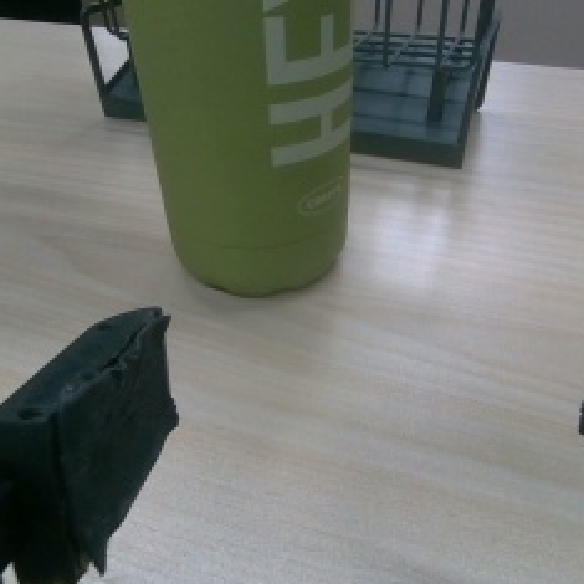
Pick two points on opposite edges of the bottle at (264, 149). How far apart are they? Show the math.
True span ≈ 6.5 cm
Edge pixels: (152, 149), (349, 149)
Apparent span = 349 - 152 = 197 px
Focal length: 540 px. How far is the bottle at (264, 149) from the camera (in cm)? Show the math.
Depth = focal length * true span / apparent span = 540 * 6.5 / 197 = 17.8 cm
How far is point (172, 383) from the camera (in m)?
0.170
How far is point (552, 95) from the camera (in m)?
0.385
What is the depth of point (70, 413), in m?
0.063
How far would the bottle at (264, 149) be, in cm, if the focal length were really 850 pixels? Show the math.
Depth = focal length * true span / apparent span = 850 * 6.5 / 197 = 28.0 cm
